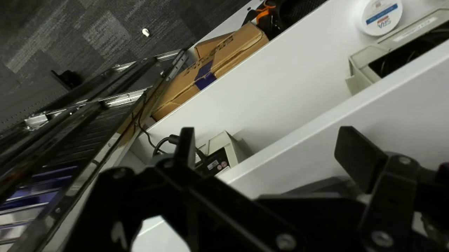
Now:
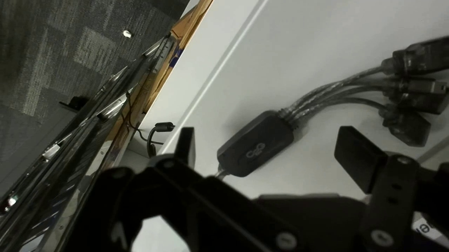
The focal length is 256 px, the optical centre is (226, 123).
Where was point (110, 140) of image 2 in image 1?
[119, 133]
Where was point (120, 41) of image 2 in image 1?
[135, 36]
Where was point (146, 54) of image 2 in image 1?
[158, 57]
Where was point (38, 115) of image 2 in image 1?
[20, 74]
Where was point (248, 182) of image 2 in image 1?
hidden
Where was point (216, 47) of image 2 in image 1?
[250, 86]
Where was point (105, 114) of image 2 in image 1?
[107, 103]
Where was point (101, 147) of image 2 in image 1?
[110, 138]
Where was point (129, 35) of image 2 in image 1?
[147, 34]
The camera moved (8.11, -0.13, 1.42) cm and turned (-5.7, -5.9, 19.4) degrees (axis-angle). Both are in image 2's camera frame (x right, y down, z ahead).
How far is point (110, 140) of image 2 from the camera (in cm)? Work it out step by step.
Match in image 1: (119, 133)
Lens distortion: small
Without the rotation = (119, 133) rotated by (5.7, 5.9, -19.4) degrees = (154, 137)
Shift in x = 154 - 110 = 44 px
Pixels from centre = 154 - 226 = -72 px
Depth = (focal length * move right - pixels from centre * move ahead) / shift = (256 * 8.11 - (-72) * 1.42) / 44 = (2076.16 - (-102.24)) / 44 = 2178.4 / 44 = 49.5 cm
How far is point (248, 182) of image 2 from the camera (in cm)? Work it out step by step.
Match in image 1: hidden, so can't triangulate
Depth by eye: about 20.8 cm
